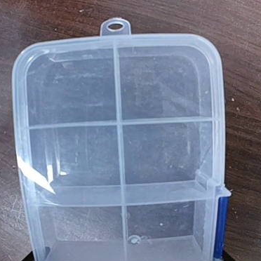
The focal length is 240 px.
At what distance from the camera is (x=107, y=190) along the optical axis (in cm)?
8.4

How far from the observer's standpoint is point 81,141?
0.271 feet

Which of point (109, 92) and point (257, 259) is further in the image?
point (257, 259)

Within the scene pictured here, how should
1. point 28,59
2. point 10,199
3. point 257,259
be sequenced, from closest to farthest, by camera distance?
point 28,59, point 257,259, point 10,199

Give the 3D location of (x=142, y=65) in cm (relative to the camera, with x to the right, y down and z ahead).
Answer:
(0.4, -2.3, 8.2)

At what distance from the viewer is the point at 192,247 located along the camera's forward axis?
0.263 feet

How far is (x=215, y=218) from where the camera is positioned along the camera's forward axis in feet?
0.231

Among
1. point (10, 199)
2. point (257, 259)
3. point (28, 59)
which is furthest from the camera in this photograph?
point (10, 199)

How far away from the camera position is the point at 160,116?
0.275 feet

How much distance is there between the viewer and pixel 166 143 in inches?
3.30

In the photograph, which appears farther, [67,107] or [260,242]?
[260,242]

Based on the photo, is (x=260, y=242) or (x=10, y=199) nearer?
(x=260, y=242)

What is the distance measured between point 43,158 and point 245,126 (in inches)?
5.63

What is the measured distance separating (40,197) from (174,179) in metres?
0.048

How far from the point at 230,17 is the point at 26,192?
0.200m

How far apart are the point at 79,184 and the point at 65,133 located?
2.0 cm

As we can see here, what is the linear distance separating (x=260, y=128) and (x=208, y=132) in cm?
10.7

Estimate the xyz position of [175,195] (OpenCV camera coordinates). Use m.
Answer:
(0.016, 0.023, 0.080)

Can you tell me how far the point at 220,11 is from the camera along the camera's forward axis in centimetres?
18.0

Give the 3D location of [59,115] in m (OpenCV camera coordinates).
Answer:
(-0.025, -0.005, 0.081)

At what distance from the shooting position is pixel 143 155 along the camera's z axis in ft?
0.276

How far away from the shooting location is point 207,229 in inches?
2.92
